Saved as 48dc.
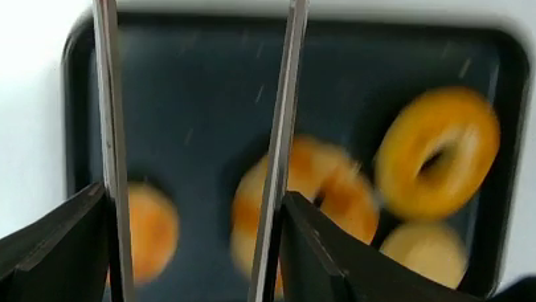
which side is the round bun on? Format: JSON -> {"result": "right"}
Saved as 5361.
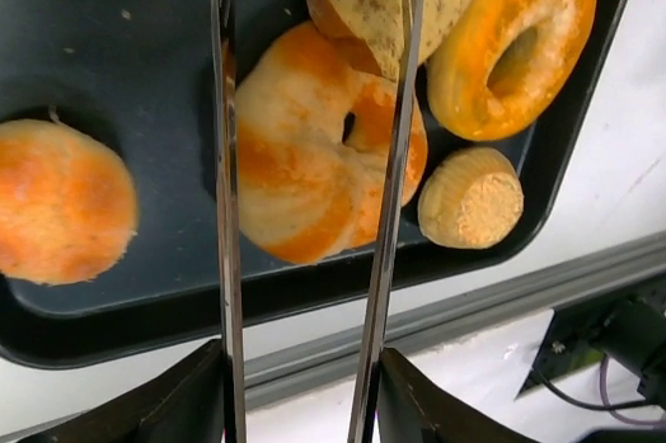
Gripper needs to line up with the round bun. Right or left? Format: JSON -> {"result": "left"}
